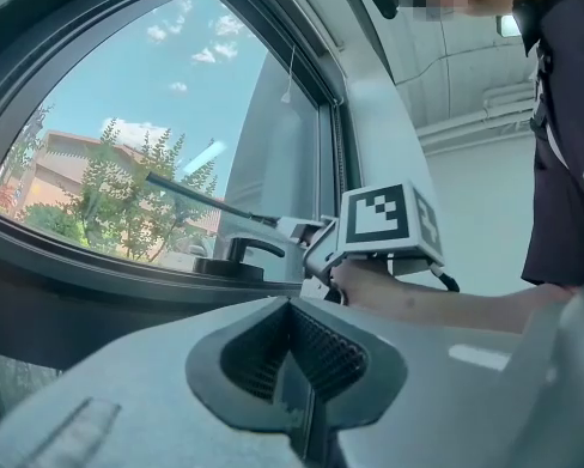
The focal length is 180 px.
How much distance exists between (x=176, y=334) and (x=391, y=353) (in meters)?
0.086

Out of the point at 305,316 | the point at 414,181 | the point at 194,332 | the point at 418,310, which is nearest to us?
the point at 194,332

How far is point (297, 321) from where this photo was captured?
0.100 meters

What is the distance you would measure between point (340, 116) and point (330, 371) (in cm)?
82.5

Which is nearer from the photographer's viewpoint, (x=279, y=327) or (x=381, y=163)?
(x=279, y=327)

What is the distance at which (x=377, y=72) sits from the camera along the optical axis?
635mm

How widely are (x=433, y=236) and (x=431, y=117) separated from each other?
2482 millimetres

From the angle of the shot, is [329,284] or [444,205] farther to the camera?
[444,205]

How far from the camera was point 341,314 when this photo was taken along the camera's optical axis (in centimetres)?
9.0

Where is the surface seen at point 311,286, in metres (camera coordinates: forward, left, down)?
(0.188, -0.021, 0.055)

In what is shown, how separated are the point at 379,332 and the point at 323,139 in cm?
70.2

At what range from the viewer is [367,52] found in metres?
0.694

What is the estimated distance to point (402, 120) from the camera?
1.760 ft

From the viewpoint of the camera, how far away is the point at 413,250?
125mm

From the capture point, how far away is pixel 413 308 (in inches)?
5.15

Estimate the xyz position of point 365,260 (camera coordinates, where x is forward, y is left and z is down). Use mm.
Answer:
(160, -67, 25)

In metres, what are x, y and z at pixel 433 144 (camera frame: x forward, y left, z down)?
(1.523, -1.551, -0.918)

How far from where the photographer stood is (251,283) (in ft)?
0.848

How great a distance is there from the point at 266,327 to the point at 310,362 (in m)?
0.034

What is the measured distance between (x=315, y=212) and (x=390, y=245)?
1.536ft

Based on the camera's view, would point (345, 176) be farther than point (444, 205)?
No

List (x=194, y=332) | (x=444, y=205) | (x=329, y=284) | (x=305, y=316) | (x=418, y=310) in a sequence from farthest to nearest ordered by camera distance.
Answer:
(x=444, y=205) → (x=329, y=284) → (x=418, y=310) → (x=305, y=316) → (x=194, y=332)

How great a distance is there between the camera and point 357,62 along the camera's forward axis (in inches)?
28.47
